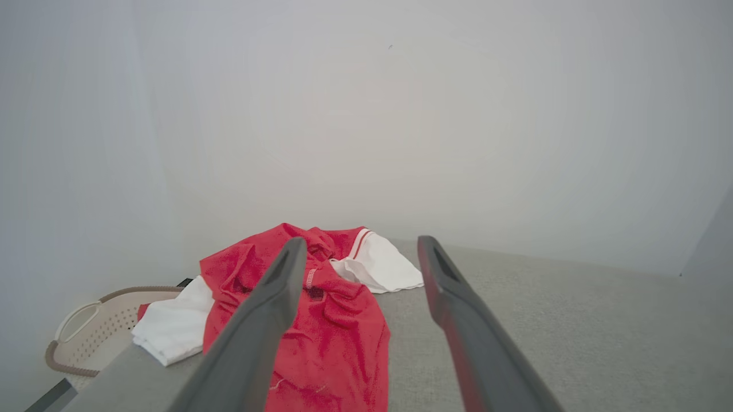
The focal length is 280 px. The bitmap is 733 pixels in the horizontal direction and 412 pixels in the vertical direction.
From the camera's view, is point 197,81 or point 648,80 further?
point 197,81

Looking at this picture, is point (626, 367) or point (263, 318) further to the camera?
point (626, 367)

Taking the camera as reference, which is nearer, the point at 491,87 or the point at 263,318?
the point at 263,318

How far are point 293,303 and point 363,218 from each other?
61.6cm

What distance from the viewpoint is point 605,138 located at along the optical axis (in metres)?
0.551

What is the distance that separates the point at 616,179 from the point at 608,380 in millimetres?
497

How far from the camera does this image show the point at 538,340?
0.941ft

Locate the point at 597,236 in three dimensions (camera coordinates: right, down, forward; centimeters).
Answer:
(53.0, 9.2, 62.8)

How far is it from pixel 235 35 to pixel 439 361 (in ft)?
2.281

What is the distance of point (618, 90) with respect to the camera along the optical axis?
0.516 metres

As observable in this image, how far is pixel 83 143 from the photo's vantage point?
0.556 metres

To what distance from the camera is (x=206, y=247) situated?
834mm

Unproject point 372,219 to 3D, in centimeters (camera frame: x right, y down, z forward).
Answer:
(1.7, 5.7, 69.4)

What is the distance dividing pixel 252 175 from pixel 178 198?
0.260m

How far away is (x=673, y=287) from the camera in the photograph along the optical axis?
1.251 feet

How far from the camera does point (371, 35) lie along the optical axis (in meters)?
0.549

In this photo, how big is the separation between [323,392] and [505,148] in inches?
21.84

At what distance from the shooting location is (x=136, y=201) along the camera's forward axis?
0.700m

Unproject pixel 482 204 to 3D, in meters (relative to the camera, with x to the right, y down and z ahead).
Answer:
(0.265, 0.019, 0.639)

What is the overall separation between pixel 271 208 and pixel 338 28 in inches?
17.70

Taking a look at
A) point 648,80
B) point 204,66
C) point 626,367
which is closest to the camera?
point 626,367

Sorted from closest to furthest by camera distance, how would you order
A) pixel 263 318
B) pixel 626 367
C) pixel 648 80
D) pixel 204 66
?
pixel 263 318, pixel 626 367, pixel 648 80, pixel 204 66

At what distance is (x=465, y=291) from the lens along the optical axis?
74 millimetres
